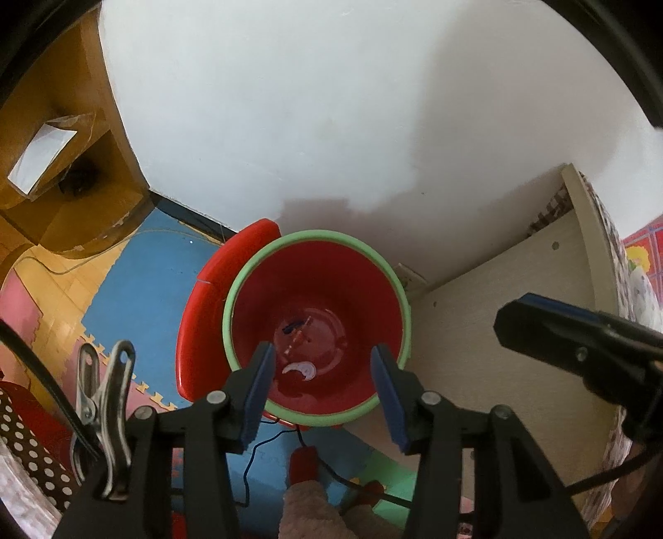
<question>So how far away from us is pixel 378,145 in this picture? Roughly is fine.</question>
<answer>Along the camera's viewing axis, pixel 378,145 is 12 in out.</answer>
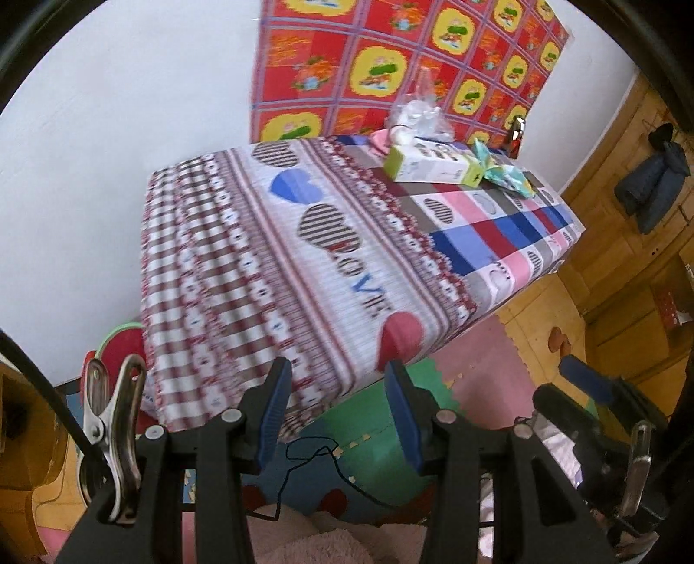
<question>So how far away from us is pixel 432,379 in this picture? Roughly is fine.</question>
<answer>Along the camera's viewing axis, pixel 432,379 is 41 in out.</answer>
